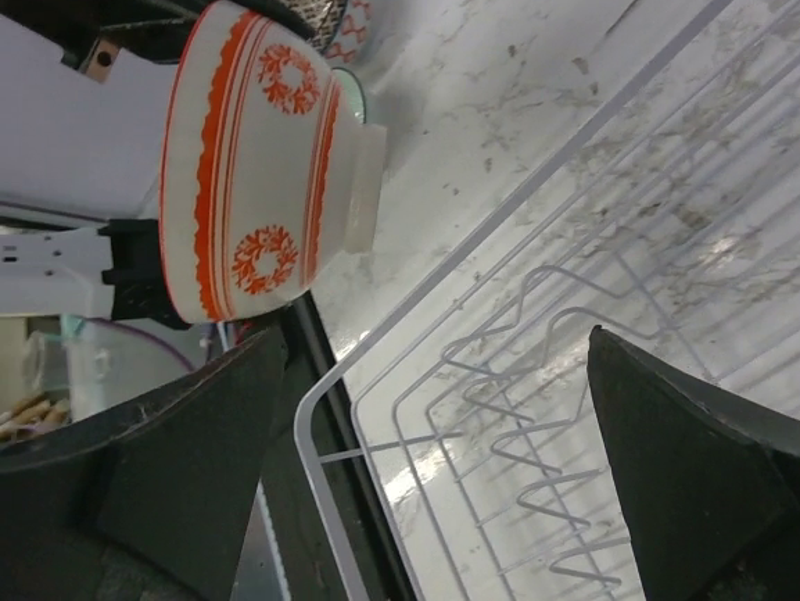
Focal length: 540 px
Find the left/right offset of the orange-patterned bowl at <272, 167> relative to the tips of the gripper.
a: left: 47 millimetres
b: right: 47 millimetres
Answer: a
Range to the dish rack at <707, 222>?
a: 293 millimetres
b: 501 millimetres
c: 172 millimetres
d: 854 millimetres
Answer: a
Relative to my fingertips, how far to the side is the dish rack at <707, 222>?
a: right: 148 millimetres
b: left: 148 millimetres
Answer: a
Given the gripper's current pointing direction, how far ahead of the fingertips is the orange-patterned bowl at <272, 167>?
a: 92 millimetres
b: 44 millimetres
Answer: b
